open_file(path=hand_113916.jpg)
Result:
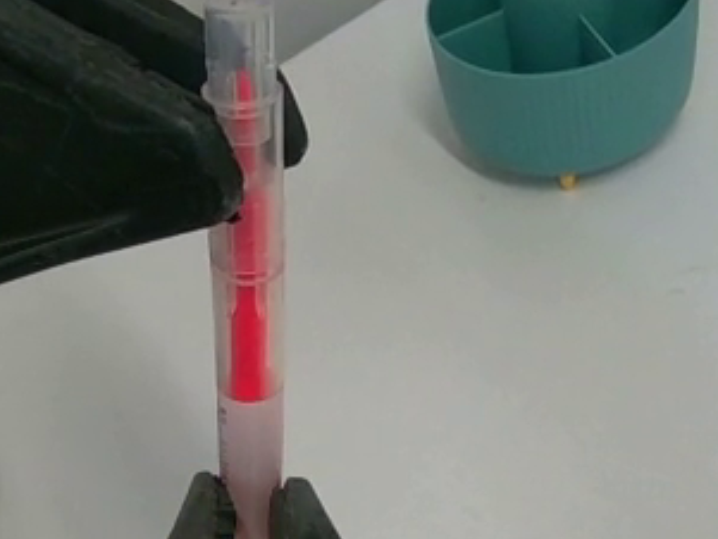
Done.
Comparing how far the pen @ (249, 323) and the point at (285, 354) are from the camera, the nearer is the pen @ (249, 323).
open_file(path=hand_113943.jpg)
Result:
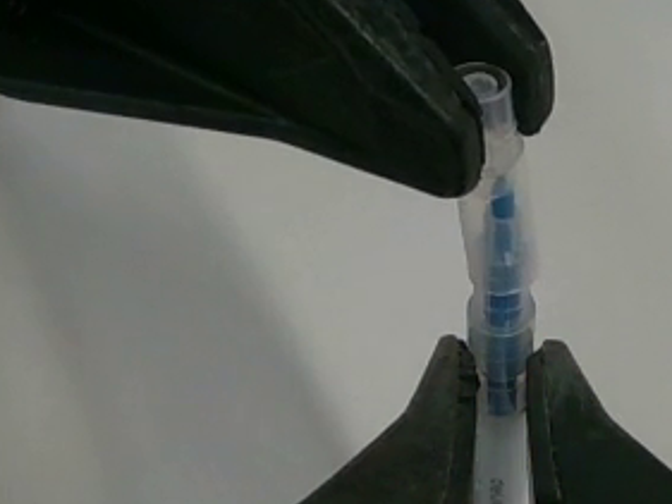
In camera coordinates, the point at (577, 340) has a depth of 40.9 cm.
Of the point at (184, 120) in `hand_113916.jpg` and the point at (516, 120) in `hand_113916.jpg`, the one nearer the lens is the point at (184, 120) in `hand_113916.jpg`.
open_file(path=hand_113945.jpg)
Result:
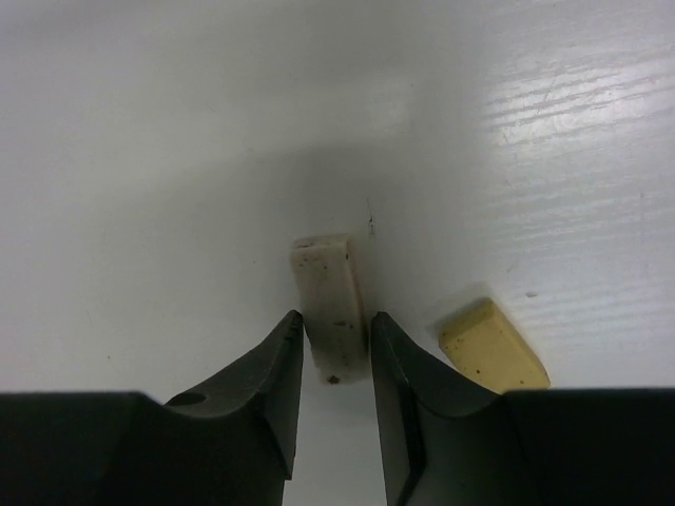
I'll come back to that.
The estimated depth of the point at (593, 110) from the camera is 11.1 cm.
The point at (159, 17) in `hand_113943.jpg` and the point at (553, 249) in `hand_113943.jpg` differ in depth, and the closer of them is the point at (159, 17) in `hand_113943.jpg`.
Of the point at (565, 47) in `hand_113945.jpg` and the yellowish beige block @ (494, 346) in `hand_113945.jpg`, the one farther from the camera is the yellowish beige block @ (494, 346) in `hand_113945.jpg`.
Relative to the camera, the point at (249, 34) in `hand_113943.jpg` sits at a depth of 11.6 cm.
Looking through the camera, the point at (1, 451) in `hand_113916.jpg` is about 55.1 cm away.
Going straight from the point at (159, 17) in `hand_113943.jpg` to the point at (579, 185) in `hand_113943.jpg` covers 35.0 cm.
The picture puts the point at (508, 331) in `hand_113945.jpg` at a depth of 13.0 cm.
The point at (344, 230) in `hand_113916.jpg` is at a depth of 60.3 cm.
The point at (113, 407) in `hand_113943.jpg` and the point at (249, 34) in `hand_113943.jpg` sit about 33.2 cm from each other.
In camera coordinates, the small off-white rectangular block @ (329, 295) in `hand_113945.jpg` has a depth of 13.3 cm.
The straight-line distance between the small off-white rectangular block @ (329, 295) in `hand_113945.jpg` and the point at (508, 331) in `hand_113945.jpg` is 5.8 cm.
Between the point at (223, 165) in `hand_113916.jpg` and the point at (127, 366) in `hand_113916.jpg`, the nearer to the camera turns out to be the point at (223, 165) in `hand_113916.jpg`.
